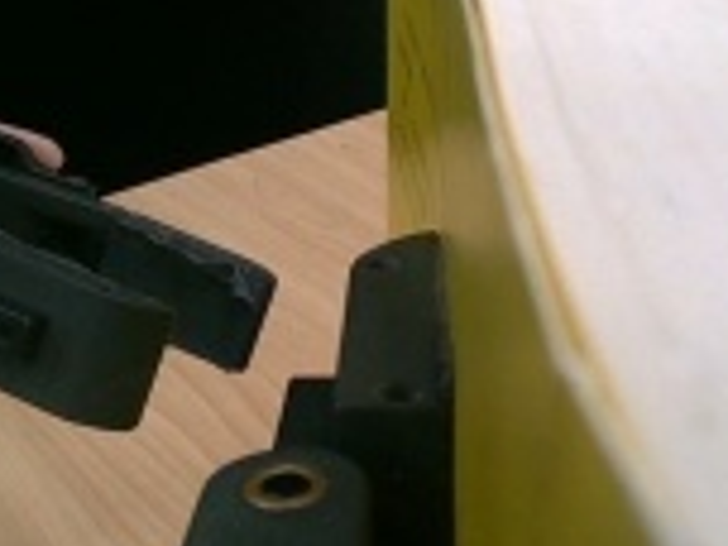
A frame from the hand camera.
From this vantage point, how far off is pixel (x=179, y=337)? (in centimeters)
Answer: About 23.7 centimeters.
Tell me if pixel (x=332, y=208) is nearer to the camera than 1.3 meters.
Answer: Yes.
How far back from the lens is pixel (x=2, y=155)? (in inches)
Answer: About 10.1 inches.
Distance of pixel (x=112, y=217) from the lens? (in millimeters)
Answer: About 236 millimeters.
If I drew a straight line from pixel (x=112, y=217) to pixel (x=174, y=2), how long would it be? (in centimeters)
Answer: About 117.3 centimeters.
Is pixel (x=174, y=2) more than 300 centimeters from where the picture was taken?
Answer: No.
